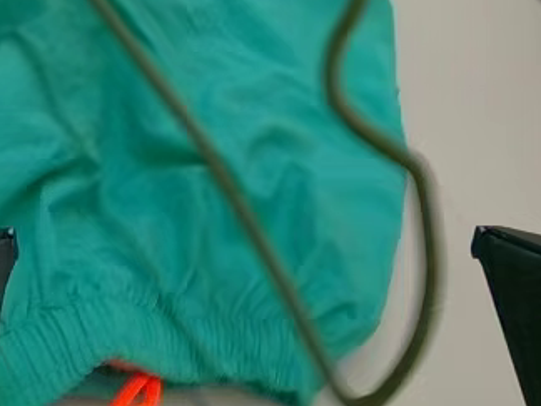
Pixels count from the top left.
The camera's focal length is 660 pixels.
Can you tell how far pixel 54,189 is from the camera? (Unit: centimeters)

21.3

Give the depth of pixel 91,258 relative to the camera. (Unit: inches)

8.3

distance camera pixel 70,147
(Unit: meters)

0.224

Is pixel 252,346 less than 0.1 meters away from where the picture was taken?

no

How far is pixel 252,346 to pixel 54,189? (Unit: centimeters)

8.9

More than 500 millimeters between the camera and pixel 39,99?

no

